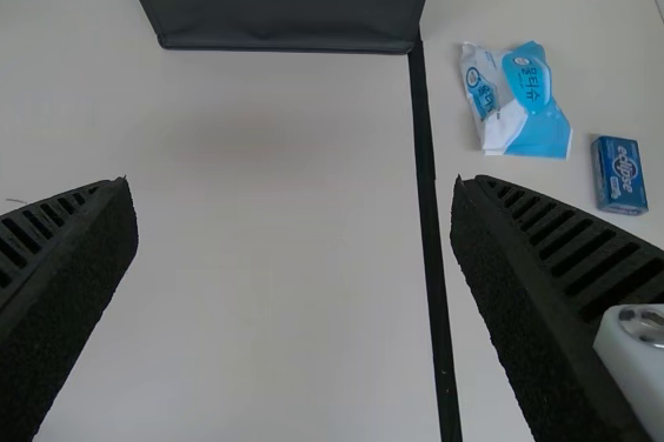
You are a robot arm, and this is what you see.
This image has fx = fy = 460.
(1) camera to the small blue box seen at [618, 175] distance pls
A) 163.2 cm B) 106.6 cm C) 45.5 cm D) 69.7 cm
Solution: C) 45.5 cm
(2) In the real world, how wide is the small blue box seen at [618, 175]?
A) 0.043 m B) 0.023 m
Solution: A) 0.043 m
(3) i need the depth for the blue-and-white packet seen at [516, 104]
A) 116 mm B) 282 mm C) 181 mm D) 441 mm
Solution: D) 441 mm
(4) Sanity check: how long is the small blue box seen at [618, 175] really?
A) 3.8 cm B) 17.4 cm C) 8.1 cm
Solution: C) 8.1 cm
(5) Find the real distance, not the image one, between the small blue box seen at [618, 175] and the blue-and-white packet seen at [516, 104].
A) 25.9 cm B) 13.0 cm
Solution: B) 13.0 cm
